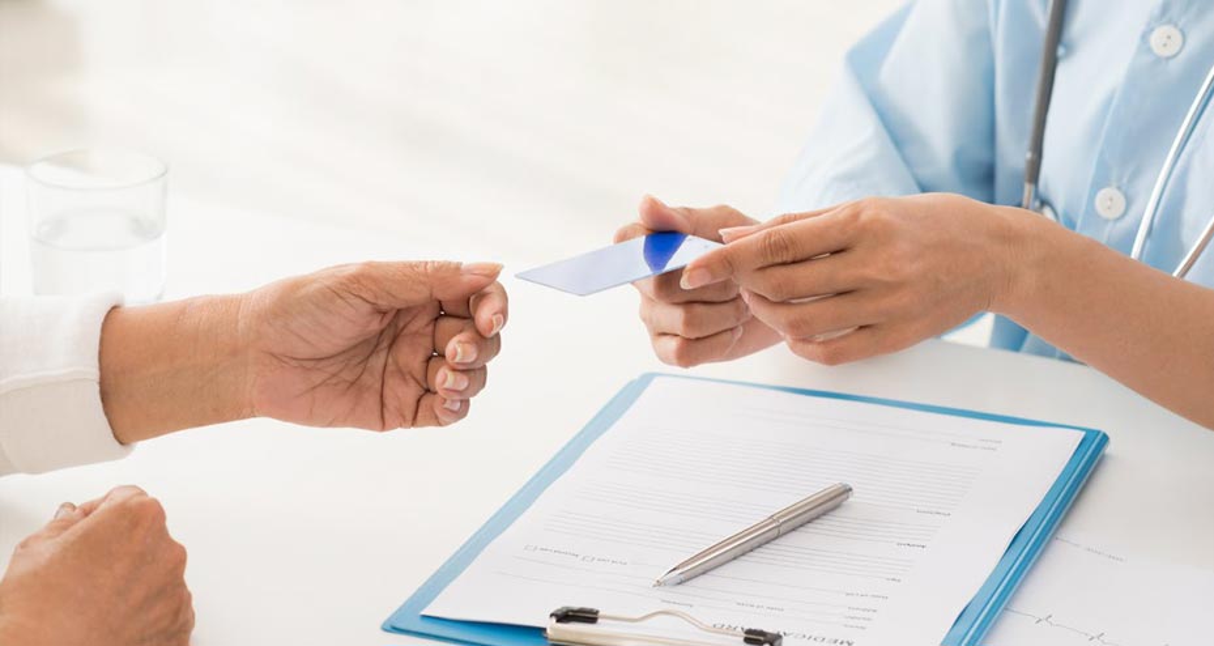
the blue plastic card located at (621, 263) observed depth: 108 centimeters
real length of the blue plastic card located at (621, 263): 10 centimeters
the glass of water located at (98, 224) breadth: 8 centimeters
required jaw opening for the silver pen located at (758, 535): 1 centimeter
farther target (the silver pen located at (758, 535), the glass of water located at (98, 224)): The glass of water
